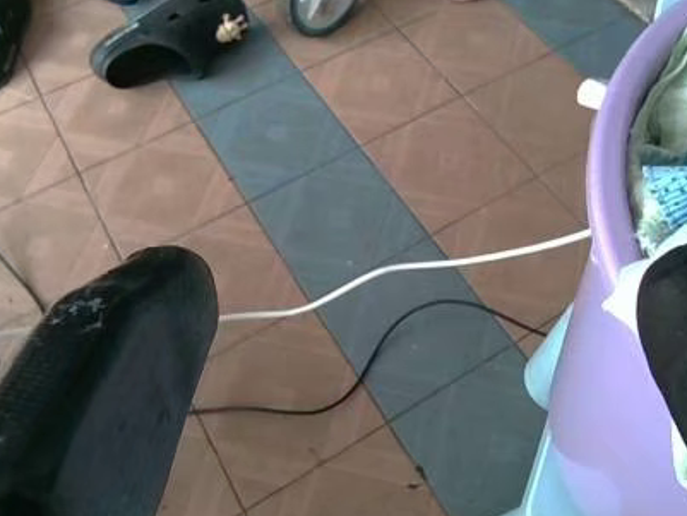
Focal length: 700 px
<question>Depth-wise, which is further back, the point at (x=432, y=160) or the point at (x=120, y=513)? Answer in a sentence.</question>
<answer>Between the point at (x=432, y=160) and the point at (x=120, y=513), the greater distance from the camera belongs to the point at (x=432, y=160).</answer>
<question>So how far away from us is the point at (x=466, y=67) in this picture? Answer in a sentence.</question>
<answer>The distance from the camera to the point at (x=466, y=67) is 111.6 centimeters.</answer>
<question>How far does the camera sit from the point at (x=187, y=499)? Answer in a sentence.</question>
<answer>Along the camera's viewing axis, the point at (x=187, y=499) is 83.9 centimeters out.</answer>
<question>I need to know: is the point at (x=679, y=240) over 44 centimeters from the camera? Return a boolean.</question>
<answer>false</answer>
